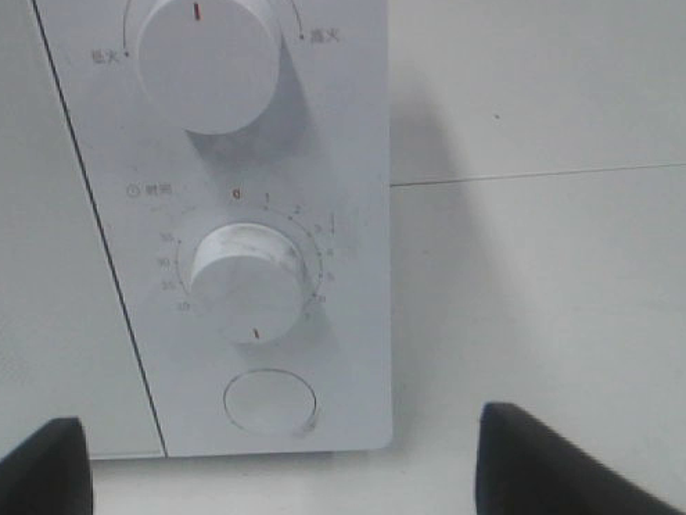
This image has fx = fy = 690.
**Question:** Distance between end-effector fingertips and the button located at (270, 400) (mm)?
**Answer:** Estimated at 145 mm.

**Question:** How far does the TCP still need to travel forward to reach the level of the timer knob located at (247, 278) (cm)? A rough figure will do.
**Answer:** Around 10 cm to go.

